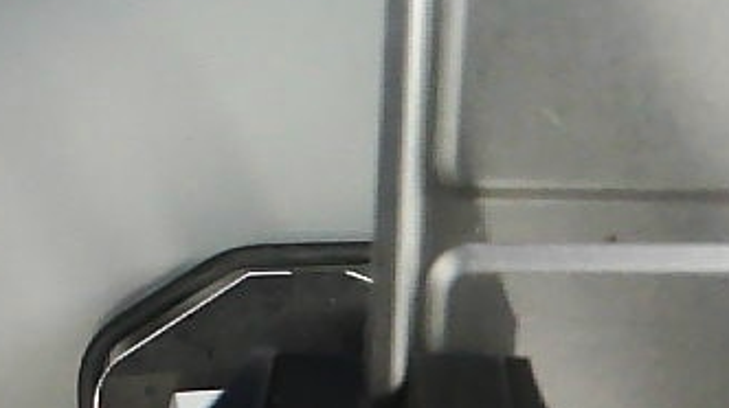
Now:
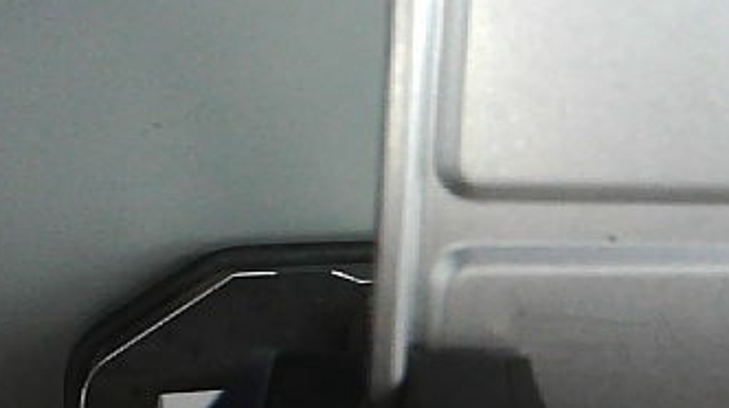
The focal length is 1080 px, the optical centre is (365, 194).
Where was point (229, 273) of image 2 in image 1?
[244, 272]
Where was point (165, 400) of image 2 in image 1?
[179, 398]
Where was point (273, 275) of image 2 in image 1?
[288, 274]
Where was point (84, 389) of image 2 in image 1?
[98, 386]
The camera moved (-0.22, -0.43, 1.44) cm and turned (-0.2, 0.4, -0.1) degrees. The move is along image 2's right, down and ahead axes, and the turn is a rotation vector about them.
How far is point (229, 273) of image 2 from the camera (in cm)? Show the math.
In image 1: (244, 272)
Lens distortion: small
Without the rotation = (244, 272) rotated by (0.2, -0.4, 0.1) degrees = (236, 268)
Parallax in x = 236 - 229 = 7 px, too small to triangulate
Depth ≈ 92.4 cm
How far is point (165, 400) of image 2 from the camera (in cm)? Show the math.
In image 1: (179, 398)
Lens distortion: small
Without the rotation = (179, 398) rotated by (0.2, -0.4, 0.1) degrees = (171, 394)
Parallax in x = 171 - 165 = 6 px, too small to triangulate
Depth ≈ 92.9 cm
